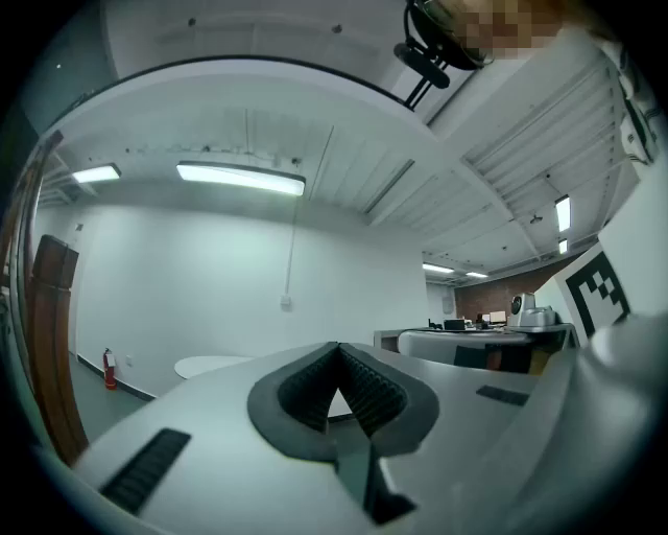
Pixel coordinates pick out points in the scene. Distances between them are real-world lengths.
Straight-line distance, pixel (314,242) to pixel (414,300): 1.55 metres.
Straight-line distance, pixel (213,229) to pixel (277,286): 0.93 metres.
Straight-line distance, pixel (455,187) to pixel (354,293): 1.72 metres.
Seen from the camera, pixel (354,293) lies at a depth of 1.74 metres.
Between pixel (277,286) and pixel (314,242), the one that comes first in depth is pixel (277,286).
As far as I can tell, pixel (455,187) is 1.45 metres from the camera.
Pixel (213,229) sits 1.39 metres from the camera.
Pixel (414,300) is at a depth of 2.01 metres.
